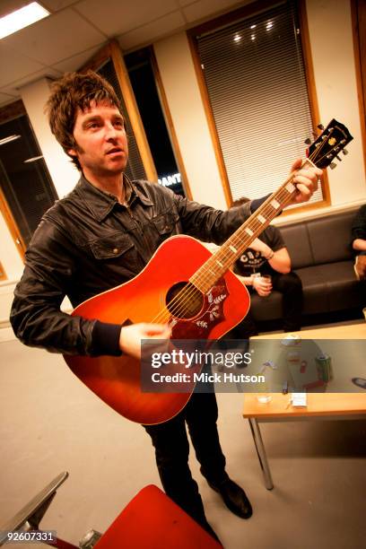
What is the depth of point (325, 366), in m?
1.543
